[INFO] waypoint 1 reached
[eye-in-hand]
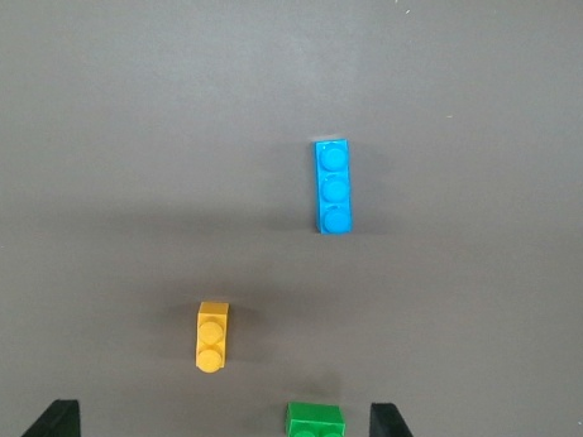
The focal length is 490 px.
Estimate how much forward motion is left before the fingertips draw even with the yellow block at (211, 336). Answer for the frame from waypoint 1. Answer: Looks like 34.1 cm.
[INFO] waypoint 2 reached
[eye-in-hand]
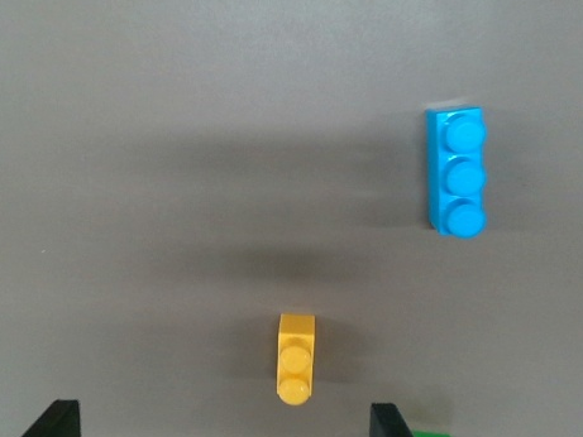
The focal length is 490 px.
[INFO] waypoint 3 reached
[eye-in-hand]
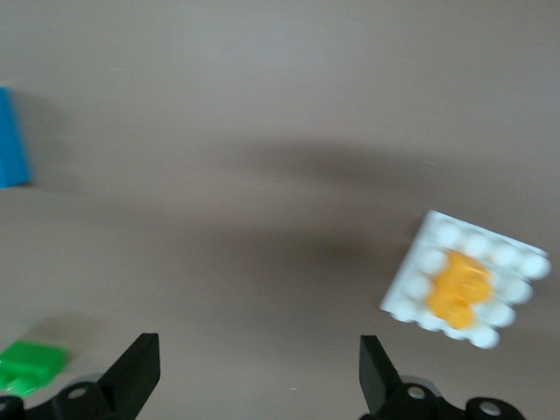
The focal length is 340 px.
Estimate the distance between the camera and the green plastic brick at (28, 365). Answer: Maybe 41.0 cm.
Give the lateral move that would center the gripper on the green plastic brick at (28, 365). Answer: It comes to 30.0 cm left.
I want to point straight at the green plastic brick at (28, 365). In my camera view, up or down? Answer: The answer is down.
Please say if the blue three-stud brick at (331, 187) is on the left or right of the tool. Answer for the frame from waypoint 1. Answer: My answer: right.
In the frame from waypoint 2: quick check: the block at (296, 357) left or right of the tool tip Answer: Pretty sure it's right.
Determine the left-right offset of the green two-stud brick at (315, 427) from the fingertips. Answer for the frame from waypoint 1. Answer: Should be 7.4 cm right.
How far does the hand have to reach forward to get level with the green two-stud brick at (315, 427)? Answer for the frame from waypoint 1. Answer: 37.0 cm or so.
